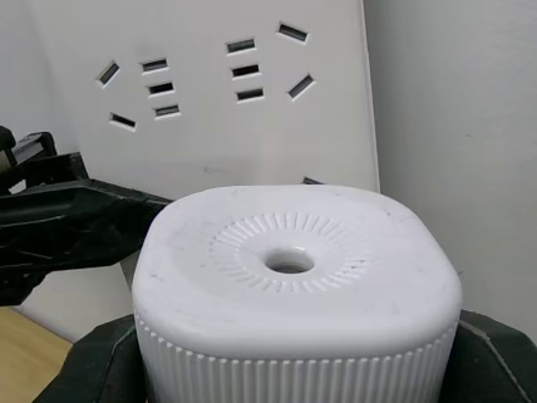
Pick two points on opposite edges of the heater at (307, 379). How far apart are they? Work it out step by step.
Real span ≈ 5.0 cm
Edges: (146, 379), (443, 379)
Span in pixels = 443 - 146 = 297 px
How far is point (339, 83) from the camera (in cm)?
13.0
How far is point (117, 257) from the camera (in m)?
0.154
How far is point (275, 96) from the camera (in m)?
0.134
